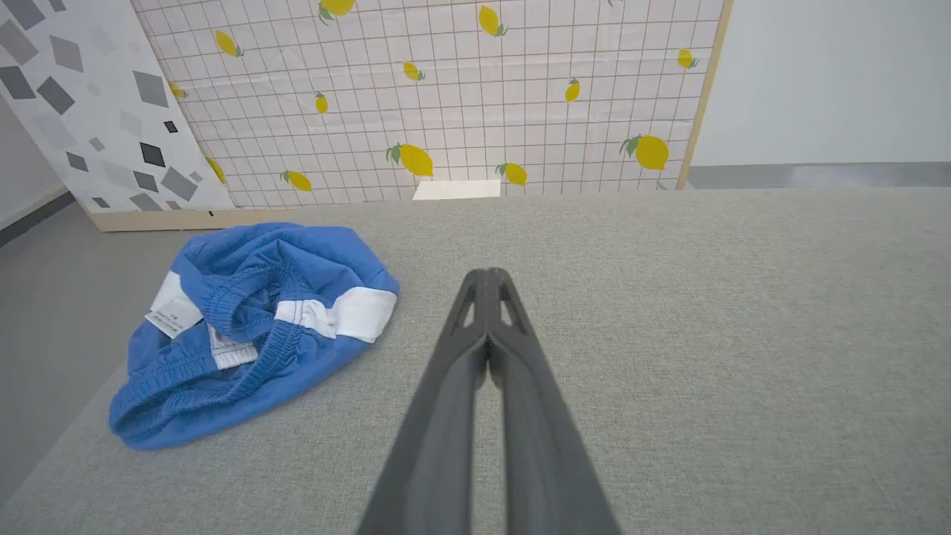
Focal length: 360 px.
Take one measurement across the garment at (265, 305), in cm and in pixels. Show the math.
Physical size ≈ 18.5 cm
Edge pixels: (128, 373), (372, 254)
Size in pixels = √((372 − 128)² + (373 − 254)²) = 271 px
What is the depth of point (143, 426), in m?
0.218
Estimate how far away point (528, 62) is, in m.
0.776
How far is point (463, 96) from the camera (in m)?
0.830
